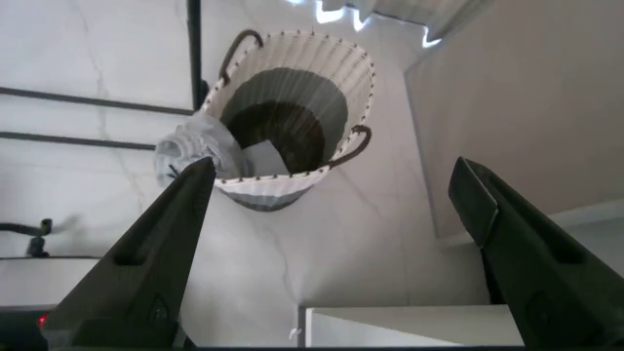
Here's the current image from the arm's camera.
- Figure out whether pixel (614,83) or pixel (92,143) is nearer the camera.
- Pixel (614,83) is nearer.
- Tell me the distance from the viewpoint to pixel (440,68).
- 129.6 centimetres or so.
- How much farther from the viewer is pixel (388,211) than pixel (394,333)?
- It's 68.1 centimetres deeper.
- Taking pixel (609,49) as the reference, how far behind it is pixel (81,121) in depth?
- About 22.1 centimetres.
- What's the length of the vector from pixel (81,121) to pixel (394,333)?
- 107.6 centimetres
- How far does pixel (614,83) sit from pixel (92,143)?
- My estimate is 144.2 centimetres.
